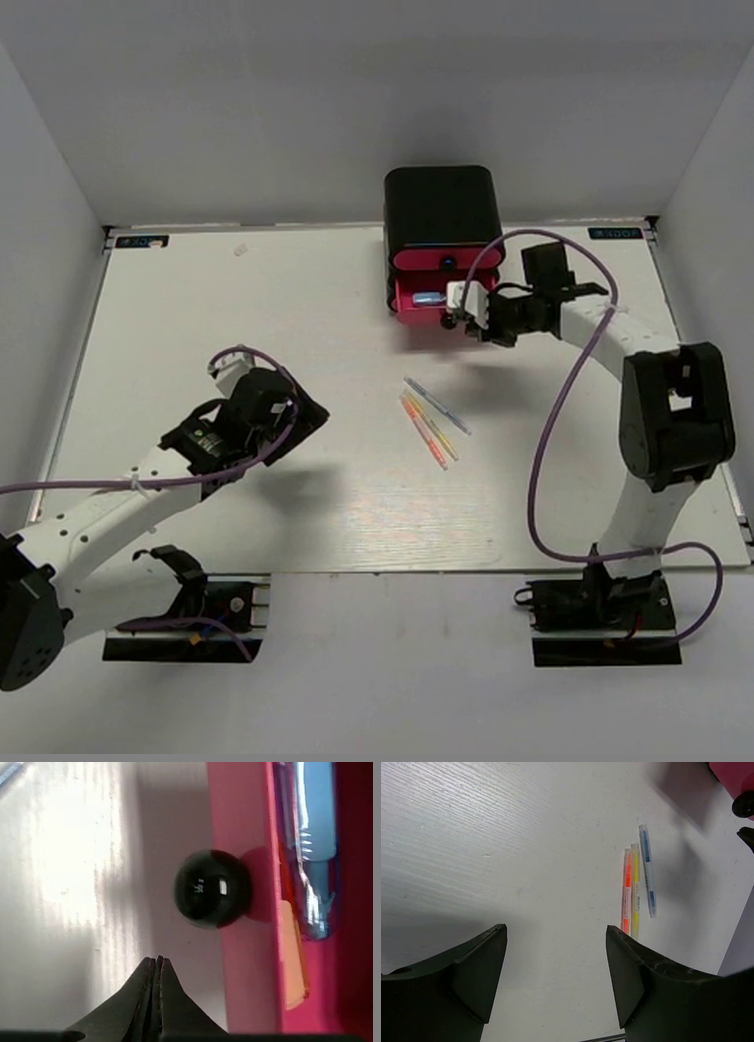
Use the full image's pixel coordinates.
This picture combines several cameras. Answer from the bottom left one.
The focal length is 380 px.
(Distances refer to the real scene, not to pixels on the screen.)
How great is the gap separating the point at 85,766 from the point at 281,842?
0.384 ft

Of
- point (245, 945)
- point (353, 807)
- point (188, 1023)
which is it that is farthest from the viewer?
point (353, 807)

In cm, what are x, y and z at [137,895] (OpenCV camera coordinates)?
(-2.9, -0.4, 22.4)

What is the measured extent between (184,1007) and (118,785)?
0.524 ft

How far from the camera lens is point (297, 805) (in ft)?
0.537

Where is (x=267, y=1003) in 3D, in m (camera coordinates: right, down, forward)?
(0.029, 0.036, 0.134)

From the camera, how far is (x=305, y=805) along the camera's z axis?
0.164 m

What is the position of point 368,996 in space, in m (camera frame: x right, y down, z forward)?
(0.092, 0.048, 0.190)

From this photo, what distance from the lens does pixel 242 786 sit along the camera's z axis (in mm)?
143

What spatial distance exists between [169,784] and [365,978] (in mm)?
153

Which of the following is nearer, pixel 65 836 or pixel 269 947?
pixel 269 947

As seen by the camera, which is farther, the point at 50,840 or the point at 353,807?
the point at 50,840

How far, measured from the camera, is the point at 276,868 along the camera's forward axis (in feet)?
0.413

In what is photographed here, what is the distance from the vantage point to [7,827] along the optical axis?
0.641 feet

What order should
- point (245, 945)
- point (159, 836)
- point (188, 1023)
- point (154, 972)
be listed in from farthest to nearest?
1. point (159, 836)
2. point (245, 945)
3. point (154, 972)
4. point (188, 1023)

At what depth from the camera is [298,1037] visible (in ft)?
0.110

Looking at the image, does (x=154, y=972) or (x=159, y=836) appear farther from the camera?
(x=159, y=836)

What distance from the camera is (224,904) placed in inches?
5.33

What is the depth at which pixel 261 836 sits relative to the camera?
131 mm

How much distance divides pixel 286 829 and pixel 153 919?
97 mm

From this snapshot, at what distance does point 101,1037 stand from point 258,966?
0.259 ft

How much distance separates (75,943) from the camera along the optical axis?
20.9 cm

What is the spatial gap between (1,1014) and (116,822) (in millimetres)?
123
